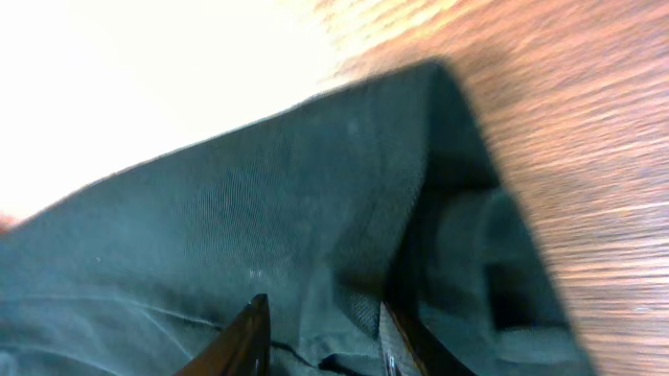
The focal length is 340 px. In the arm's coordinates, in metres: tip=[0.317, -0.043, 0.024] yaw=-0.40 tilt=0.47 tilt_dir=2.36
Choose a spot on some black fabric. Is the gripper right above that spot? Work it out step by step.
Black fabric: pixel (338, 209)
Where the gripper would land: (360, 273)
Error right in the picture ≈ -0.011 m
Error up in the picture ≈ 0.019 m
Picture right, in the arm's axes = (cos(yaw), sin(yaw)) = (cos(-0.40), sin(-0.40)) = (0.921, -0.389)
Picture up, in the arm's axes = (-sin(yaw), cos(yaw)) = (0.389, 0.921)
Move = error right × picture right + error up × picture up = -0.011 × (0.921, -0.389) + 0.019 × (0.389, 0.921) = (-0.003, 0.022) m
New position = tip + move = (0.317, -0.043) + (-0.003, 0.022) = (0.314, -0.021) m
Distance to move = √((-0.003)² + 0.022²) = 0.022 m
Lined up (within 0.02 m)? 0.022 ≥ 0.02, so no
